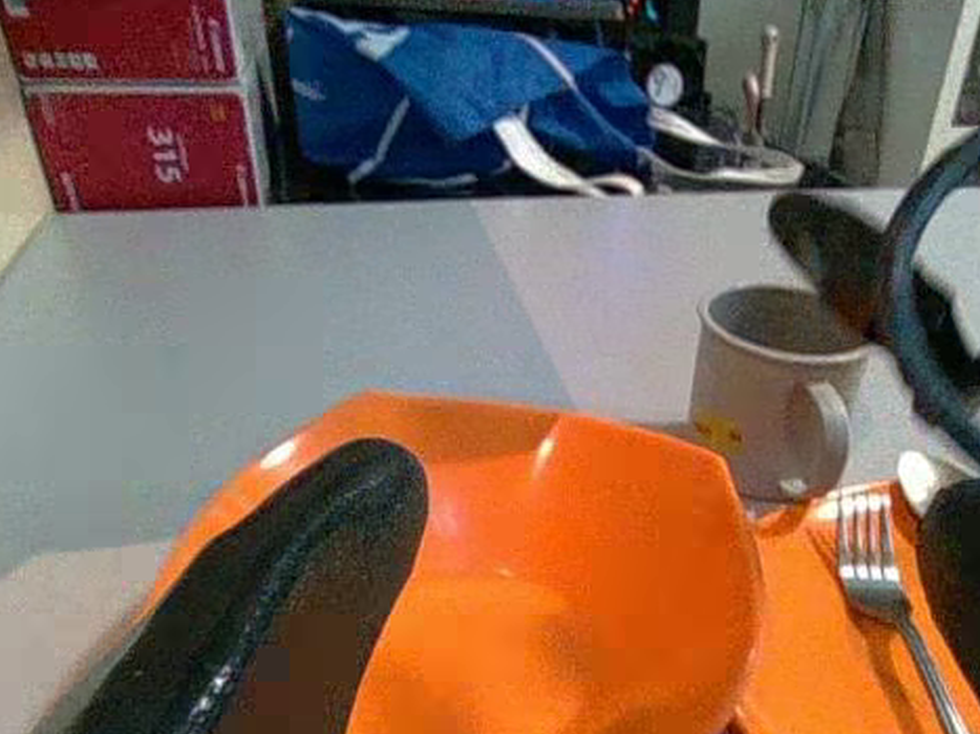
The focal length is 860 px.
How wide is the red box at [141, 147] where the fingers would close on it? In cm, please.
9 centimetres.
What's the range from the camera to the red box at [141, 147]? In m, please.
0.66 metres.
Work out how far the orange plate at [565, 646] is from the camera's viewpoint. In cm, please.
31 centimetres.
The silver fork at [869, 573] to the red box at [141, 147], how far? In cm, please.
63 centimetres.
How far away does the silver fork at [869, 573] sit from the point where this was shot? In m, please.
0.34 metres.
